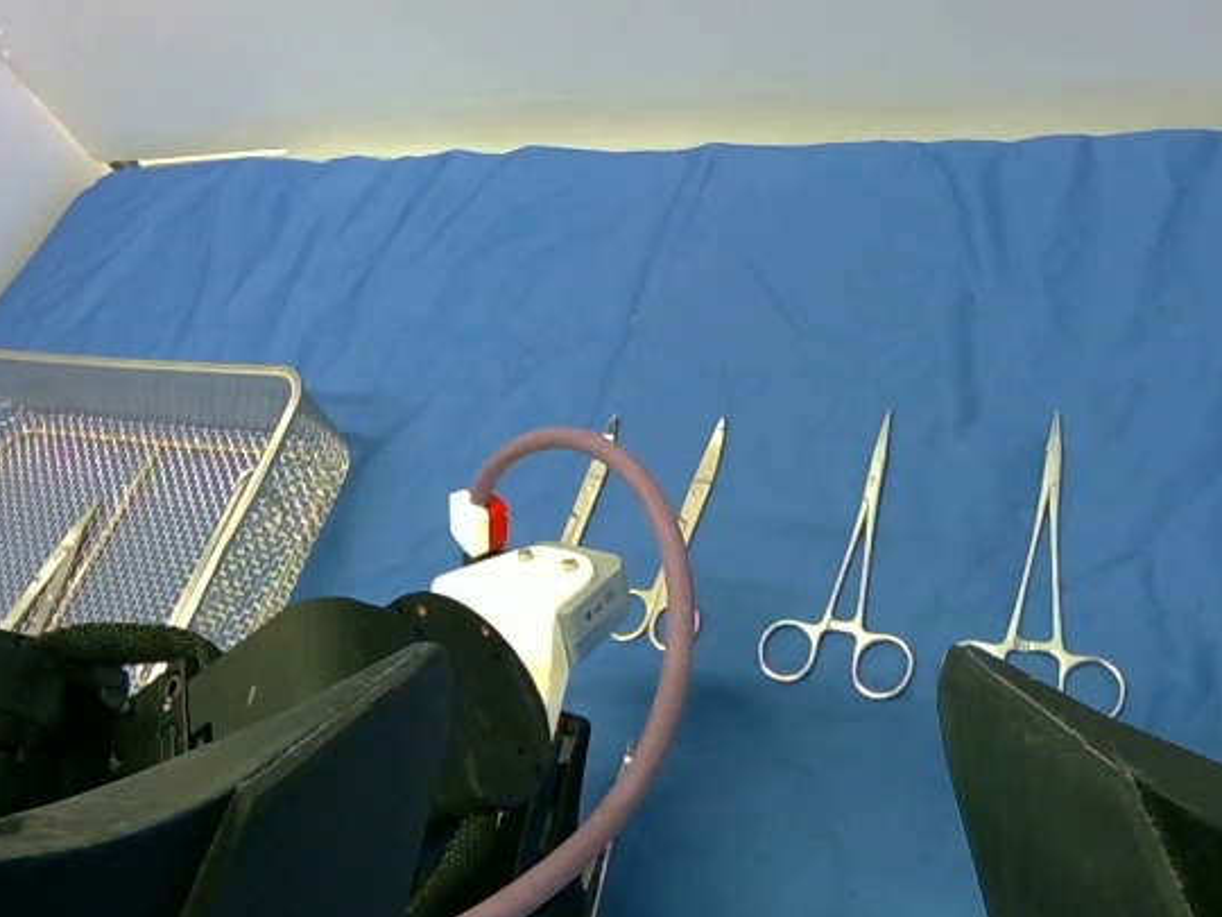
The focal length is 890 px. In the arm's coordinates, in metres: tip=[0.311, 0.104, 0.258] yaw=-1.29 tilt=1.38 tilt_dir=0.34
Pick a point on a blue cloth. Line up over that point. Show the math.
Blue cloth: pixel (1200, 293)
Going straight down, the gripper lands at: (853, 877)
Gap right in the picture ≈ 0.202 m
Gap up in the picture ≈ 0.277 m
Picture right, in the arm's axes = (cos(yaw), sin(yaw)) = (cos(-1.29), sin(-1.29)) = (0.277, -0.961)
Picture up, in the arm's axes = (-sin(yaw), cos(yaw)) = (0.961, 0.277)
Move = gap right × picture right + gap up × picture up = 0.202 × (0.277, -0.961) + 0.277 × (0.961, 0.277) = (0.322, -0.117) m
Goal = tip + move = (0.311, 0.104) + (0.322, -0.117) = (0.633, -0.013) m
Length of the move = √(0.322² + (-0.117)²) = 0.343 m
Lined up to begin with (within 0.02 m)? 0.343 ≥ 0.02, so no
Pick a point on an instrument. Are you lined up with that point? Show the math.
Instrument: pixel (852, 626)
Going straight down, the gripper lands at: (853, 877)
Gap right in the picture ≈ 0.008 m
Gap up in the picture ≈ 0.112 m
Picture right, in the arm's axes = (cos(yaw), sin(yaw)) = (cos(-1.29), sin(-1.29)) = (0.277, -0.961)
Picture up, in the arm's axes = (-sin(yaw), cos(yaw)) = (0.961, 0.277)
Move = gap right × picture right + gap up × picture up = 0.008 × (0.277, -0.961) + 0.112 × (0.961, 0.277) = (0.110, 0.023) m
Goal = tip + move = (0.311, 0.104) + (0.110, 0.023) = (0.421, 0.127) m
Length of the move = √(0.110² + 0.023²) = 0.112 m
Lined up (within 0.02 m)? 0.112 ≥ 0.02, so no
